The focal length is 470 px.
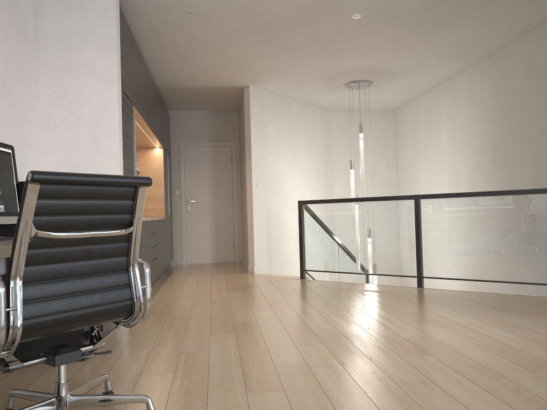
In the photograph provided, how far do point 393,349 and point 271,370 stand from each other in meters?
0.80

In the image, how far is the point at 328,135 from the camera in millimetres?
8524

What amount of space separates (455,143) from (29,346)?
228 inches

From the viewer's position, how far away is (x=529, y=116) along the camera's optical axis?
508 centimetres

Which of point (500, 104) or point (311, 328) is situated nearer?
point (311, 328)

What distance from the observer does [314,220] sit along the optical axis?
19.5 ft

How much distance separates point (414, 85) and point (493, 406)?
5.83 m

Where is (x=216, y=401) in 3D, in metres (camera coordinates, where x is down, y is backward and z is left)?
(0.88, -2.13, 0.26)

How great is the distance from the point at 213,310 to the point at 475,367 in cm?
233

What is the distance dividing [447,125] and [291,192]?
2.52 metres

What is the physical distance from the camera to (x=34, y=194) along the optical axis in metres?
1.51

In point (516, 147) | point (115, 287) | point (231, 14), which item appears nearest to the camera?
point (115, 287)

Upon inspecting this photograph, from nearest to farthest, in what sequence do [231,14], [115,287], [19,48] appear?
[115,287], [19,48], [231,14]

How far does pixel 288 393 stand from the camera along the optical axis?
7.23 feet

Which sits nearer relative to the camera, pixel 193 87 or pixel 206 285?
pixel 206 285

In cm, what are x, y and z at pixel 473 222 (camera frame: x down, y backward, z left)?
(18, -478, -201)

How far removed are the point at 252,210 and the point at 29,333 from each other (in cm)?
526

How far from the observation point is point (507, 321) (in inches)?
137

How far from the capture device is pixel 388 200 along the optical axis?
17.4 ft

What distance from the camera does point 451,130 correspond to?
22.1ft

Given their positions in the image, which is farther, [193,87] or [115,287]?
[193,87]

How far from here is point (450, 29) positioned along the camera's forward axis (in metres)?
4.92

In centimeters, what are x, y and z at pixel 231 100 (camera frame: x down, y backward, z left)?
(-169, -763, 68)
